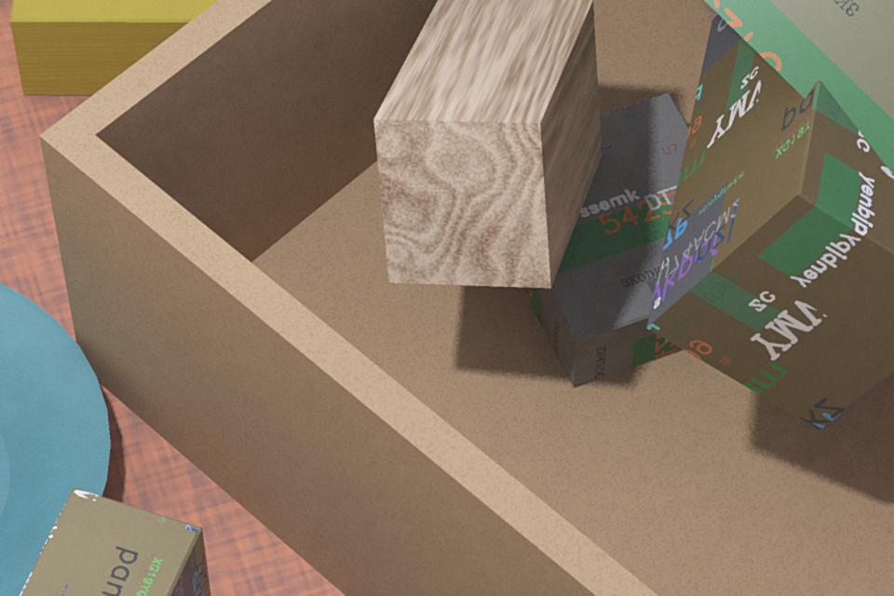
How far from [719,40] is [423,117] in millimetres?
119

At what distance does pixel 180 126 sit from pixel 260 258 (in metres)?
0.096

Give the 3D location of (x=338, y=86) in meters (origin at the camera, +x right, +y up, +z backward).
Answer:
(-0.034, 0.067, -0.981)

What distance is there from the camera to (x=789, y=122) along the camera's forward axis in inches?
34.55

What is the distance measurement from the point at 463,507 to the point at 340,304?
0.589 ft

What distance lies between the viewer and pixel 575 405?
0.976 m

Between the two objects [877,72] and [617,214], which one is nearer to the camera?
[877,72]

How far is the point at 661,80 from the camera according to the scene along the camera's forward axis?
1051 mm

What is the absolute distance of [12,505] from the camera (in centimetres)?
95.2

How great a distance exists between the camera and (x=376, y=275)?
39.56 inches

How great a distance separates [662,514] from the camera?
95.3cm

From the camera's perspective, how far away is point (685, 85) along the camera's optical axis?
1050mm

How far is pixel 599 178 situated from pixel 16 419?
7.90 inches

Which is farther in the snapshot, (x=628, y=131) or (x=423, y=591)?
(x=628, y=131)

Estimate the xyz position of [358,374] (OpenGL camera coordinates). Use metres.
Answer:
(-0.024, -0.021, -0.842)

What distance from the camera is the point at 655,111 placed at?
1010 millimetres

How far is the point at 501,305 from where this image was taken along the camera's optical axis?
0.998 m

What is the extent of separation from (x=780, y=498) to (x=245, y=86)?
208 mm

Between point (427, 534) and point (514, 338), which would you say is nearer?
point (427, 534)

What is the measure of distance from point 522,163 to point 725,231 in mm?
64

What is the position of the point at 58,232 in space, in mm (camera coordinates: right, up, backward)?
(-117, 20, -928)
